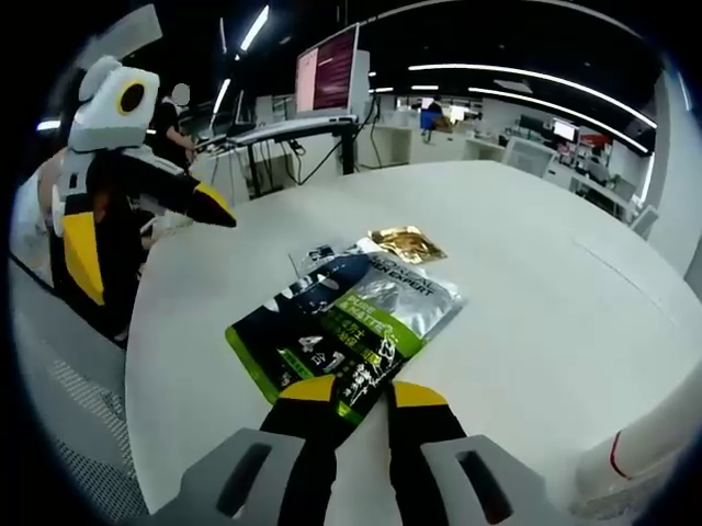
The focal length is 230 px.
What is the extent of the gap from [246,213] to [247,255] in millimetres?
144

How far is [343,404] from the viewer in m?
0.11

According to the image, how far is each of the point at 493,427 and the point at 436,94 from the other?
18.955 feet

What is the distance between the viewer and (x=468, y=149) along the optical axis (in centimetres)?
209.0

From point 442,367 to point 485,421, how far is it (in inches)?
1.77

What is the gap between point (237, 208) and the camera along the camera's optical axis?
360mm

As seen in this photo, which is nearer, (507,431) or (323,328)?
(507,431)

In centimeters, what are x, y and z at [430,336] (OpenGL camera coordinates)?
(4.5, -4.3, -14.9)

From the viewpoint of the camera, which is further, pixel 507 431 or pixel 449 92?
pixel 449 92

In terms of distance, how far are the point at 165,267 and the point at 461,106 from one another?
223.49 inches

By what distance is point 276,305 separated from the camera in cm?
17.4

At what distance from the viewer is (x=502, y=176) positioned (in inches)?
22.67

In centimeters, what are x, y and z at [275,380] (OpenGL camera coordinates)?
(-5.4, -6.6, -12.3)

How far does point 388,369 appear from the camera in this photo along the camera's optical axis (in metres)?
0.13

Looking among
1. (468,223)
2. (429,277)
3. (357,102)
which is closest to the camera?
(429,277)

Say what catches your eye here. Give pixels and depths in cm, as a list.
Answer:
- white round table (548,264): 21.5 cm
- big green-and-black foil pouch (349,324): 15.7 cm
- gold packet (405,242): 24.7 cm

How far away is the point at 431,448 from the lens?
2.00 inches

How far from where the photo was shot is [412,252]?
9.14 inches
